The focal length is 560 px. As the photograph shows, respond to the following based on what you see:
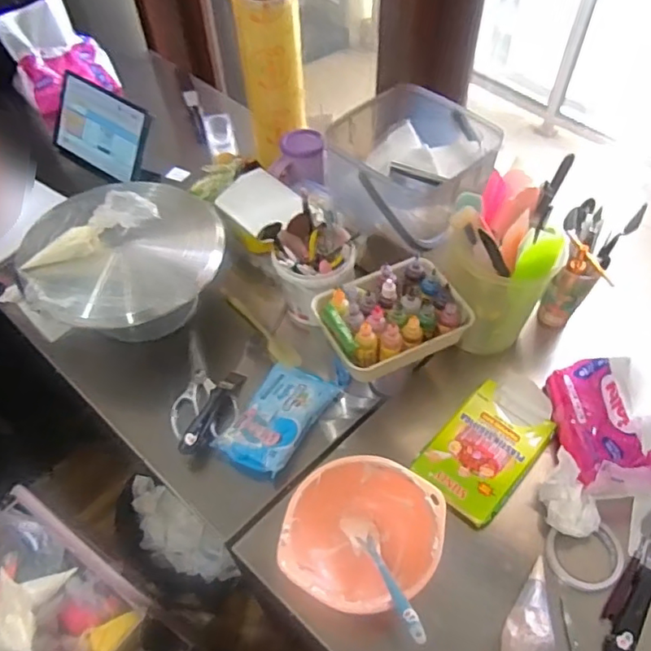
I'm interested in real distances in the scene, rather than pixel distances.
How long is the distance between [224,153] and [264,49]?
0.813 ft

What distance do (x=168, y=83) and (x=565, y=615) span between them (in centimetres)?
146.0

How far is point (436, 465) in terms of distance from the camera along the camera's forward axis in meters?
0.748

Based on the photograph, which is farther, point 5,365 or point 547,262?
point 5,365

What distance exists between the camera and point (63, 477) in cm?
129.0

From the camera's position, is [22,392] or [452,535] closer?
[452,535]

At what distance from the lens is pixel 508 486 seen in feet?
2.330

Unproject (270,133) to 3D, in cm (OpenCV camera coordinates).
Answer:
(-9.5, -34.4, 107.7)

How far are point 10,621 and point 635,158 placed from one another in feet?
7.872

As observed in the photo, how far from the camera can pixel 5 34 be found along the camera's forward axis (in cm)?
119.7

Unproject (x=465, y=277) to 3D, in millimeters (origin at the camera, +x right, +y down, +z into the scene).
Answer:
(196, -61, 764)

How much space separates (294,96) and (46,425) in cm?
74.3

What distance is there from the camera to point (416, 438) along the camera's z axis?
87.9 centimetres

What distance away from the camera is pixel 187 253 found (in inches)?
32.78

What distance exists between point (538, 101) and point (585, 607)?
6.910ft

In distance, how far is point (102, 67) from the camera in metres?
1.305

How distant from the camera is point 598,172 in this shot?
7.432 ft

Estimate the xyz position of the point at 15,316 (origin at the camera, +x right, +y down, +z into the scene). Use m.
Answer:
(-0.497, -0.008, 0.947)

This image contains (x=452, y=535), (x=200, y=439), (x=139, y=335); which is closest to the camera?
(x=452, y=535)

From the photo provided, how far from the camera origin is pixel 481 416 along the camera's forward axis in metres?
0.783

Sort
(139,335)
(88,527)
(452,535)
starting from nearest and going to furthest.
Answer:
(452,535) → (139,335) → (88,527)

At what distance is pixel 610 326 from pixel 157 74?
1426mm

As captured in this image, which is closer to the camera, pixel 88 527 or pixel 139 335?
pixel 139 335
